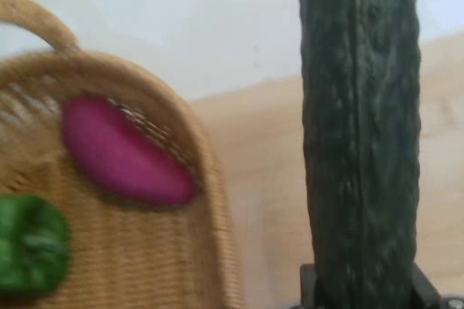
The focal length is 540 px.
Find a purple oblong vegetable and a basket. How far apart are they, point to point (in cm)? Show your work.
Purple oblong vegetable: pixel (124, 155), depth ≈ 36.2 cm
Basket: pixel (153, 284), depth ≈ 37.5 cm
Gap across the image ≈ 9.0 cm
Depth gap = 37.5 − 36.2 = 1.3 cm
Total distance = √(gap across the image² + depth gap²) = √(9.0² + 1.3²) = 9.1 cm
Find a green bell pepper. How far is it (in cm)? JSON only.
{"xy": [16, 242], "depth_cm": 34.2}
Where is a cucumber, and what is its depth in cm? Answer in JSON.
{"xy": [360, 167], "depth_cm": 13.9}
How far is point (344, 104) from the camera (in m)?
0.137
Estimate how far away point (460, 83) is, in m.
0.372
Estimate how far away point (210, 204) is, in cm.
30.8
